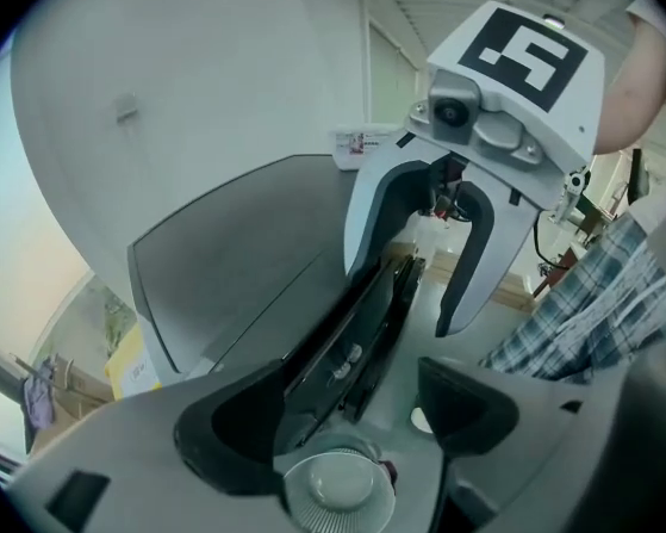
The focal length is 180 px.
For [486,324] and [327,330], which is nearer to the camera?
[327,330]

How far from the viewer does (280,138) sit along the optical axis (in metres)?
0.927

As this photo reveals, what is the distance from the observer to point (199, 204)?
14.82 inches

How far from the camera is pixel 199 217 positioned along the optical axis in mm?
315

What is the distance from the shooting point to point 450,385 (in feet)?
0.133

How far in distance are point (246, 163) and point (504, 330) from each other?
73.87 inches

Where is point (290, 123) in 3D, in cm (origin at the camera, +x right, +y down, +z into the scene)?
(-27.5, -86.7, 92.6)

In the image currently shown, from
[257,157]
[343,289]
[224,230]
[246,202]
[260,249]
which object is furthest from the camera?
[257,157]

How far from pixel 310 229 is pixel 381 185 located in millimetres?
117

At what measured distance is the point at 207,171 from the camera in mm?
682

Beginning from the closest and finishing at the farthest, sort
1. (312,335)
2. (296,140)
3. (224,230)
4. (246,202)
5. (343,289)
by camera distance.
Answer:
(312,335) → (343,289) → (224,230) → (246,202) → (296,140)

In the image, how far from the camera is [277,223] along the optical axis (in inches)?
9.58

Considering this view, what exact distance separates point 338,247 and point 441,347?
1031mm

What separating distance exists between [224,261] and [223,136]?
844 mm

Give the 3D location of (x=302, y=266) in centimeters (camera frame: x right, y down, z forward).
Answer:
(-3.0, 0.0, 17.6)

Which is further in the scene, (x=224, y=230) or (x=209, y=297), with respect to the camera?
(x=224, y=230)

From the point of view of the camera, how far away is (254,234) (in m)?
0.233

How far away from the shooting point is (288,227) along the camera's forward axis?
232 millimetres

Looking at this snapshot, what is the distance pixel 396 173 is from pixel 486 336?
1.291m

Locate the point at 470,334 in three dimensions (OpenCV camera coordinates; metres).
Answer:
(0.846, 0.424, 0.891)

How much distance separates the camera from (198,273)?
193 millimetres

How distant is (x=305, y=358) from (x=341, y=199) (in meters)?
0.231

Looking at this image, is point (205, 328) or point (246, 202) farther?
point (246, 202)
